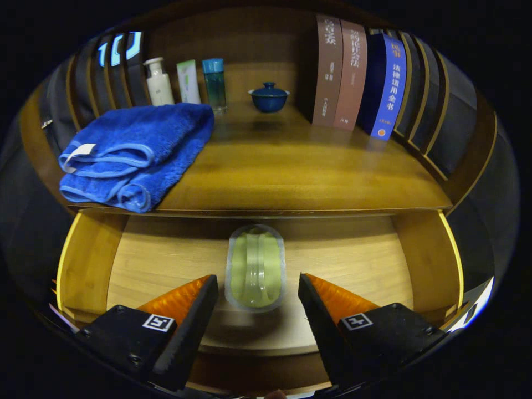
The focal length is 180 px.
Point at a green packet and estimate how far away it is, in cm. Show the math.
Location: (256, 268)
Opposite edges: (225, 268), (285, 268)
Size in pixels = 285 - 225 = 60 px
Actual size: about 7.6 cm
Distance = focal length * actual size / size in pixels = 180 * 7.6 / 60 = 22.8 cm
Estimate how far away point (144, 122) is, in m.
0.155
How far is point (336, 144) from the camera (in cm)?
21.7
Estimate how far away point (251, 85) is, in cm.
31.7
